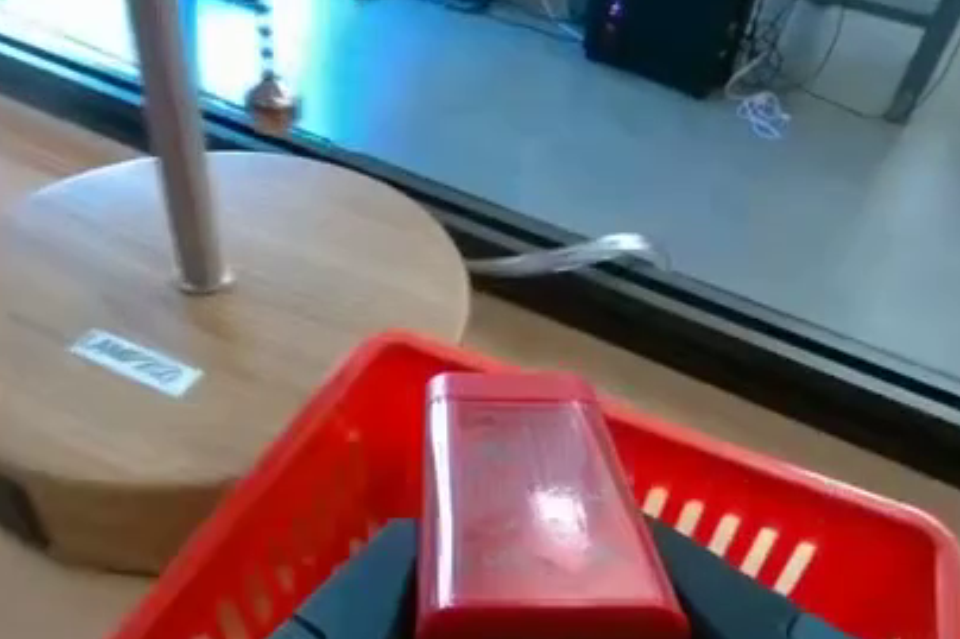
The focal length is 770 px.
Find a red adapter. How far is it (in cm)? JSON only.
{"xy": [542, 500], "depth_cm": 9.0}
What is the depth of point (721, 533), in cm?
14.2
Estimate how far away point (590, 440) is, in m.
0.104
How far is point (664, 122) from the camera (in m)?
2.363
